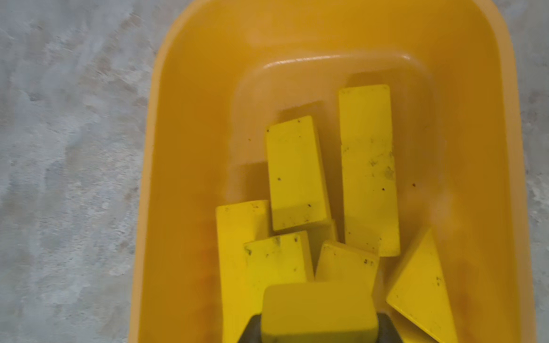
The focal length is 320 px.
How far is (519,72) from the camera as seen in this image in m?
0.16

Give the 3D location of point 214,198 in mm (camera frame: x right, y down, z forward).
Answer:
(-36, 15, 209)

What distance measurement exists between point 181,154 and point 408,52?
0.470 feet

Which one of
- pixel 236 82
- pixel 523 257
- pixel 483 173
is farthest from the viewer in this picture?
pixel 236 82

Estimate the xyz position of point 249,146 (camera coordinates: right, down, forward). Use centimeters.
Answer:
(-1.5, -1.6, 21.7)

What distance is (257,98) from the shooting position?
0.22m

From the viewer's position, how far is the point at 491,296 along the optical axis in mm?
128

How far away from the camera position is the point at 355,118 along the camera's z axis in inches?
7.03

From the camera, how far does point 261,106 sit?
8.47 inches

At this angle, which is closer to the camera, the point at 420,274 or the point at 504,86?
the point at 504,86

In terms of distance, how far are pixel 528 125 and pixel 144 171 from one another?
20.8cm

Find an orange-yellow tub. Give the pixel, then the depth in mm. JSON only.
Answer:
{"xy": [183, 91], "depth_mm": 180}

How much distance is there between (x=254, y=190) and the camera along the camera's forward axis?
0.21 metres

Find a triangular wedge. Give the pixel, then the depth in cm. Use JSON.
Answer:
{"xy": [423, 287], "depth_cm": 15.0}

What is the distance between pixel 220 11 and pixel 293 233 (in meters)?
0.11

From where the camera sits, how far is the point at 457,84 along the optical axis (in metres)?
0.15

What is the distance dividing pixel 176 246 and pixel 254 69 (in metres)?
0.11

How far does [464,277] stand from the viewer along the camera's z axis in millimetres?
158

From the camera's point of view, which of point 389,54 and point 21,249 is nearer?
point 389,54
